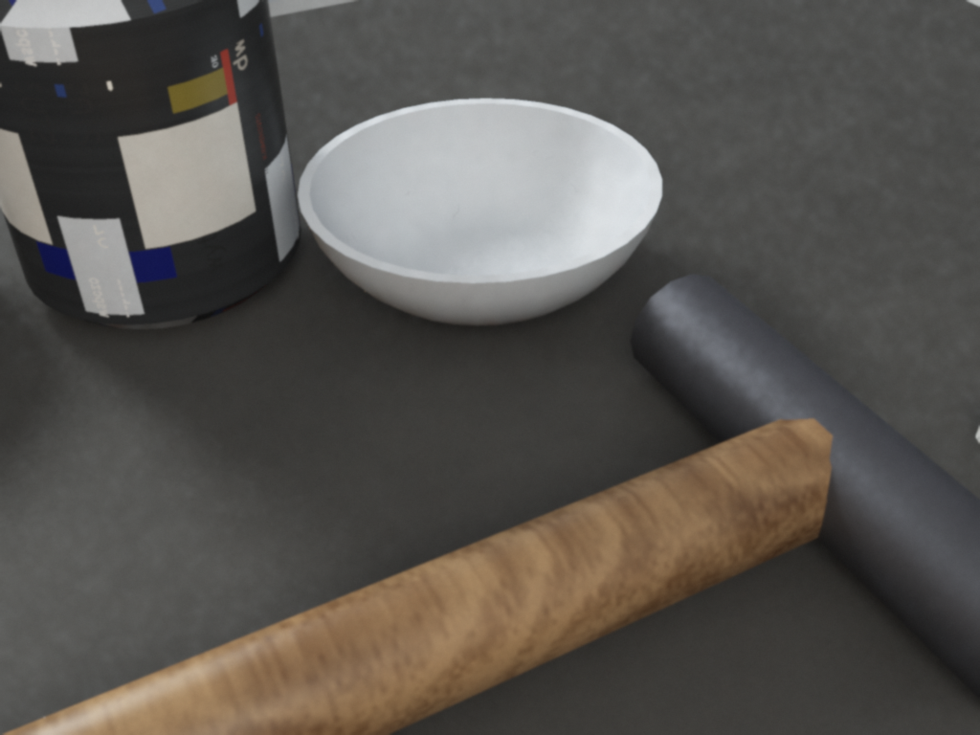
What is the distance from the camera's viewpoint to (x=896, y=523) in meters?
0.205

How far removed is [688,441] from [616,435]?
16mm

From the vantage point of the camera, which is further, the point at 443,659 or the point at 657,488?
the point at 657,488

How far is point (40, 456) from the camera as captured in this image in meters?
0.256

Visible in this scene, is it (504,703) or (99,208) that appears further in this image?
(99,208)

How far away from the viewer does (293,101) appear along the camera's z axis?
395mm

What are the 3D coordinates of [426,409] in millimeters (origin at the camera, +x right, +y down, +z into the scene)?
(-15, 10, 267)

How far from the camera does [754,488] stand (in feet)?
0.693

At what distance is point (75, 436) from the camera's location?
26.1cm

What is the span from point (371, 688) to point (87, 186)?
142mm

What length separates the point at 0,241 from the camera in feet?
1.074

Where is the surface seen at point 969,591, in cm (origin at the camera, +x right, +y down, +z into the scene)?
(8.2, 3.9, 19.2)

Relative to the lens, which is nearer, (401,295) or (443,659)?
(443,659)

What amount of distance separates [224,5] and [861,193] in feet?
0.643

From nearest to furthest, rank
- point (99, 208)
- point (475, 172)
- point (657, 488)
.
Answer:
point (657, 488)
point (99, 208)
point (475, 172)

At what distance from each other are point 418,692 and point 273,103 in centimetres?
15.9

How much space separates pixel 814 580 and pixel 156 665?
5.09 inches

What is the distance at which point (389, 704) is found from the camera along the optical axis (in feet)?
0.605

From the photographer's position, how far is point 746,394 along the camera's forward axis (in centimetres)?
23.5

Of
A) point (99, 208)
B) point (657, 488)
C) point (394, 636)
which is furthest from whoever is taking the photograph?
point (99, 208)

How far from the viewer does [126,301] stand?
0.280m

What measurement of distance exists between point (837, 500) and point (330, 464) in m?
0.109

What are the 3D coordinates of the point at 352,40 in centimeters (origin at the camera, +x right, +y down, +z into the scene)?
(-5.3, -12.7, 43.6)
